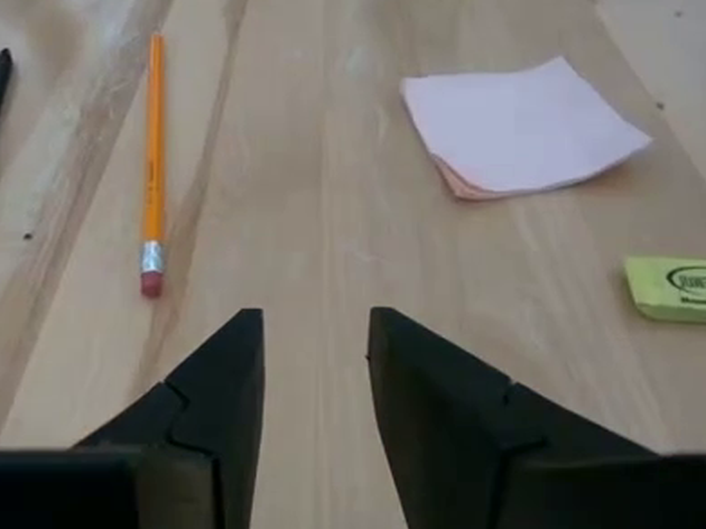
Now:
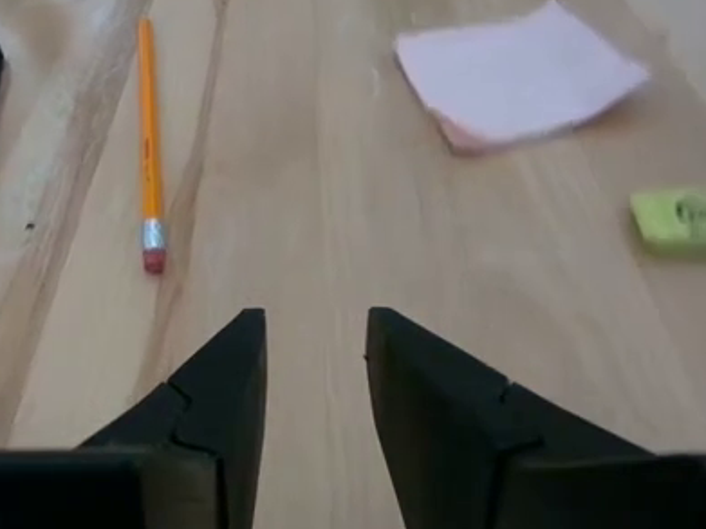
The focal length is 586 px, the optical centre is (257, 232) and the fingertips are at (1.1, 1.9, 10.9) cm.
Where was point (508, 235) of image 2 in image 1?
[502, 285]
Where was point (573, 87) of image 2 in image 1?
[575, 146]
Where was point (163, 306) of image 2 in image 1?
[158, 329]
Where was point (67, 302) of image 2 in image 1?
[61, 317]
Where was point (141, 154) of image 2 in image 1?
[145, 175]
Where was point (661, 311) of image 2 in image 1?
[648, 375]
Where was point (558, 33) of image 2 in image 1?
[562, 90]
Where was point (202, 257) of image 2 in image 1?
[200, 280]
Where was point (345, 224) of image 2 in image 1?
[344, 258]
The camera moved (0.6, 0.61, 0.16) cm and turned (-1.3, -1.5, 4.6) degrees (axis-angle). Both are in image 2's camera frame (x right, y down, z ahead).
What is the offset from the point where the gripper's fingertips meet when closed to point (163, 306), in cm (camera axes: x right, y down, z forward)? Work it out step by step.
Match in image 1: (158, 329)
Lens distortion: small
Without the rotation = (158, 329) rotated by (1.3, 1.5, -4.6) degrees = (182, 322)
Parallax in x = 182 − 163 = 19 px
Pixels from centre = 182 − 257 = -75 px
Depth = (focal length × move right − pixels from centre × move ahead) / parallax = (586 × 0.6 − (-75) × 0.16) / 19 = (351.6 − (-12)) / 19 = 363.6 / 19 = 19.1 cm
Right of the camera = (x − centre x) × depth / focal length = (163 − 257) × 19.1 / 586 = -3.1 cm
Down from the camera = (y − centre y) × depth / focal length = (306 − 232) × 19.1 / 586 = 2.4 cm
Offset = (right, down, depth) − fingertips = (-3.1, 2.4, 19.1) − (1.1, 1.9, 10.9) = (-4.2, 0.5, 8.2) cm
Is that point where the fingertips would close? no
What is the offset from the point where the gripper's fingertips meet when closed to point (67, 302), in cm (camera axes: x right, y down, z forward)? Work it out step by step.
Match in image 1: (61, 317)
Lens distortion: small
Without the rotation = (61, 317) rotated by (1.3, 1.5, -4.6) degrees = (85, 317)
Parallax in x = 85 − 67 = 18 px
Pixels from centre = 85 − 257 = -172 px
Depth = (focal length × move right − pixels from centre × move ahead) / parallax = (586 × 0.6 − (-172) × 0.16) / 18 = (351.6 − (-27.52)) / 18 = 379.12 / 18 = 21.1 cm
Right of the camera = (x − centre x) × depth / focal length = (67 − 257) × 21.1 / 586 = -6.8 cm
Down from the camera = (y − centre y) × depth / focal length = (302 − 232) × 21.1 / 586 = 2.5 cm
Offset = (right, down, depth) − fingertips = (-6.8, 2.5, 21.1) − (1.1, 1.9, 10.9) = (-7.9, 0.6, 10.2) cm
Is that point where the fingertips would close? no
